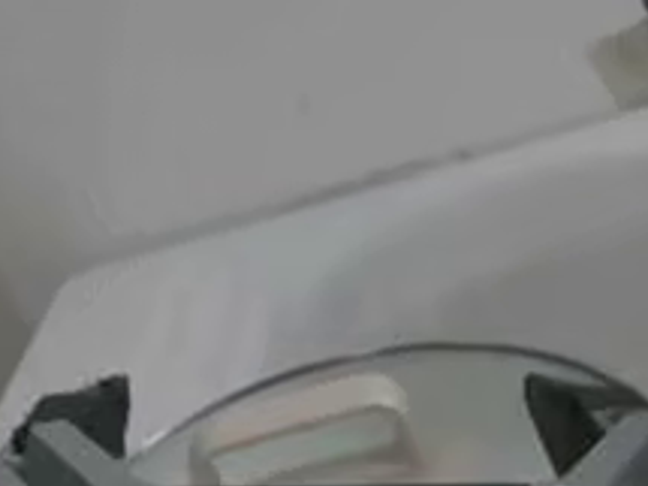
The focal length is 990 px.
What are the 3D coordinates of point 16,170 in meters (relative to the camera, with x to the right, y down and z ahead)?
(-0.240, -0.057, 0.760)

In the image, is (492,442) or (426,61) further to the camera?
(426,61)

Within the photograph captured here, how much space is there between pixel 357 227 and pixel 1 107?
0.29 metres

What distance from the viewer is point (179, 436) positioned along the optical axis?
0.51 metres

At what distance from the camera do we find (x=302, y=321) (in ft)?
1.92

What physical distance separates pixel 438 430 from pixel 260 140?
1.164ft

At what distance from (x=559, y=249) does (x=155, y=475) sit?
0.26m

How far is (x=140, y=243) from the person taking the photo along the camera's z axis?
0.78 metres

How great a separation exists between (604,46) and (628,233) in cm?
16.0

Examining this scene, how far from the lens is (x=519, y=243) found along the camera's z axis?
1.958ft

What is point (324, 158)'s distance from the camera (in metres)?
0.76

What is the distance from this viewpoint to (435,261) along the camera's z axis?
609 millimetres

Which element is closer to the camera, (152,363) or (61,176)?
(152,363)

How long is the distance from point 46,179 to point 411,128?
0.935 feet

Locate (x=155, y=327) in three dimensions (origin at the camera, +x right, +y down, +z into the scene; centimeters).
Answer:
(-10.9, 5.3, 63.5)

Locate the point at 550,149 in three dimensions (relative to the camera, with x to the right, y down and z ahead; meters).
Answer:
(0.162, -0.068, 0.720)

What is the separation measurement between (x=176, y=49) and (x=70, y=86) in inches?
3.39

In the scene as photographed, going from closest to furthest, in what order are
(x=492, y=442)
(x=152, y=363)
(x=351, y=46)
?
(x=492, y=442)
(x=152, y=363)
(x=351, y=46)

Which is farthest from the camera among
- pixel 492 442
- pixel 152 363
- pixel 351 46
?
pixel 351 46

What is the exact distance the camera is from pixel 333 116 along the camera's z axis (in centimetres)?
74.3

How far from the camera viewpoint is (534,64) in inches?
28.66

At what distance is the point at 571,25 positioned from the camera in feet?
2.35
